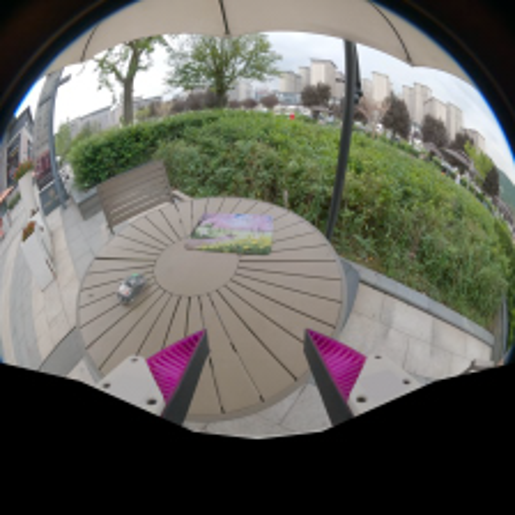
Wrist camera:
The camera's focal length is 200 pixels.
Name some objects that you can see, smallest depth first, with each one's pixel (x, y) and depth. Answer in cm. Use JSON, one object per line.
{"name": "small toy car", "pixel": [129, 288], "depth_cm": 43.9}
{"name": "colorful placemat", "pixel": [217, 233], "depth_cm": 65.6}
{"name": "brown slatted chair", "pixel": [125, 196], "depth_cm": 103.6}

